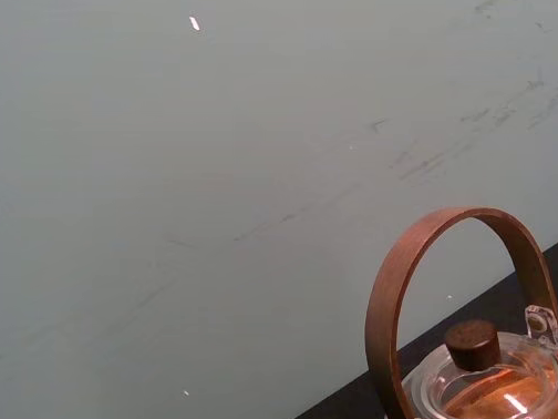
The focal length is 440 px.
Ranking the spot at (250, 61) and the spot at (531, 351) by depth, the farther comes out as the spot at (250, 61).
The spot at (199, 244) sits 15.1 inches from the camera.
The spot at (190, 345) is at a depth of 15.3 inches.
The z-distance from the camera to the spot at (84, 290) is 14.4 inches.
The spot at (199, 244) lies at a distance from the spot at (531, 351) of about 10.4 inches.
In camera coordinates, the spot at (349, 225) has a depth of 16.4 inches.
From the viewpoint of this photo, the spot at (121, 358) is 14.8 inches away.
